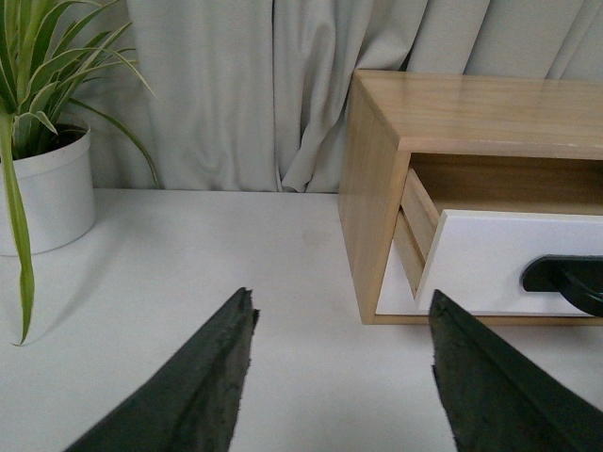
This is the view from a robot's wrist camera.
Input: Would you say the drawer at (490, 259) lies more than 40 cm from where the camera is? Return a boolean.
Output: False
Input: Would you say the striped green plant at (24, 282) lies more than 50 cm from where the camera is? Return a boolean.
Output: False
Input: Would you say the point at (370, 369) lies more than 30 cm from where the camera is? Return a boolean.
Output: True
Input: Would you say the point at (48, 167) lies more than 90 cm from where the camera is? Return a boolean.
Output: False
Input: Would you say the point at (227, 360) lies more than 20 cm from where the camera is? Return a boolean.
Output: False
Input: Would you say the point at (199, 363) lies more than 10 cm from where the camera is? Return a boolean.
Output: False
